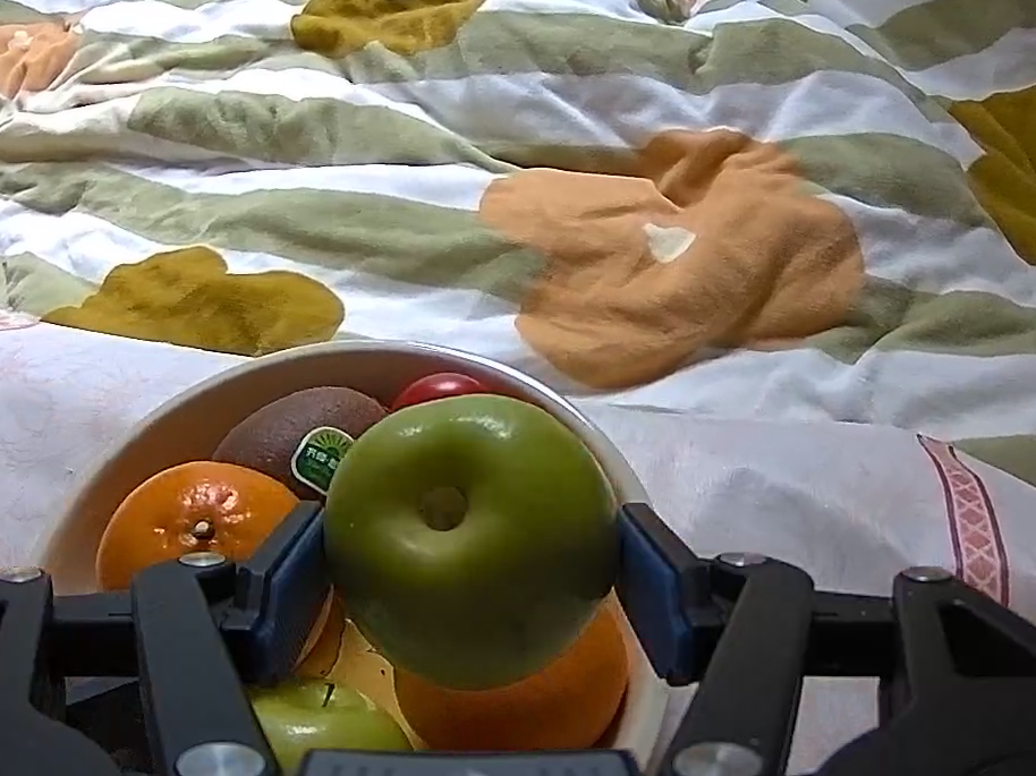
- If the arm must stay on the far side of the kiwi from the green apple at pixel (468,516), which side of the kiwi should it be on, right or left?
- Left.
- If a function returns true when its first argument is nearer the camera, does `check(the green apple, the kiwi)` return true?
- Yes.
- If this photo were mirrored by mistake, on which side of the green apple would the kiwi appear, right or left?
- Right.
